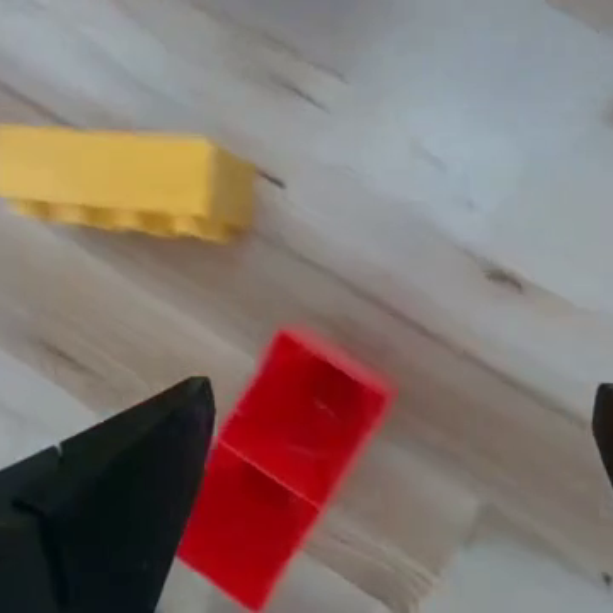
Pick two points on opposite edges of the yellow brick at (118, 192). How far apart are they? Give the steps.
True size ≈ 2.6 cm
Endpoints: (114, 228), (125, 133)
Apparent size = √((125 - 114)² + (228 - 133)²) = 96 px
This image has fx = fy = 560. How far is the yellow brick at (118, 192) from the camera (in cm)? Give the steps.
Depth = focal length · true size / apparent size = 560 · 2.6 / 96 = 15.2 cm
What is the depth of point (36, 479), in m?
0.07
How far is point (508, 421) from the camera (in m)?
0.16
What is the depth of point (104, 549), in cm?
7.0
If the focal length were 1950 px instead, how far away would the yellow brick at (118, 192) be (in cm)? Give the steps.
Depth = focal length · true size / apparent size = 1950 · 2.6 / 96 = 52.8 cm
